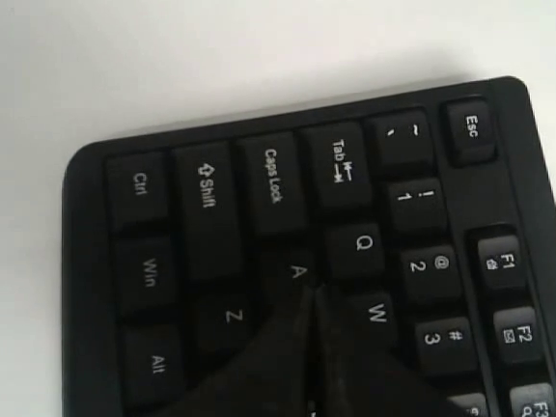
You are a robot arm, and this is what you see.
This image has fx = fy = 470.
Input: To grab the keyboard seen at x=407, y=200, do I steer left or right?
Output: right
Input: Compute the up-down displacement of the keyboard seen at x=407, y=200 from the gripper's pointing axis in the tool frame. Give it in centimetres. Use signs: + is down.
Output: -3.1
Input: What distance along the pointing axis separates the jaws from the keyboard seen at x=407, y=200 in centimetres?
Output: 2.2
